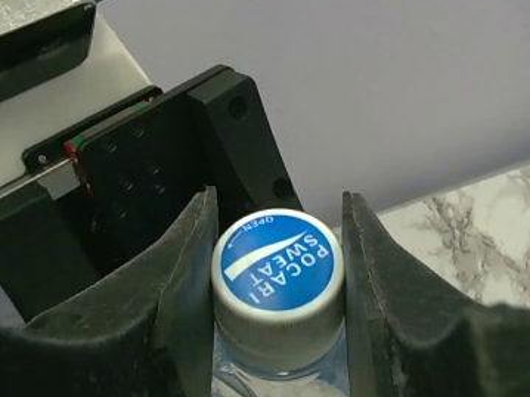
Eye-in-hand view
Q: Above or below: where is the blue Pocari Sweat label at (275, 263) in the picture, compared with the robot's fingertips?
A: below
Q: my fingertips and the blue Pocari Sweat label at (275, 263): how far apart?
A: approx. 1.1 inches
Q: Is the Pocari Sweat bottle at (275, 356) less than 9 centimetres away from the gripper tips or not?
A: yes
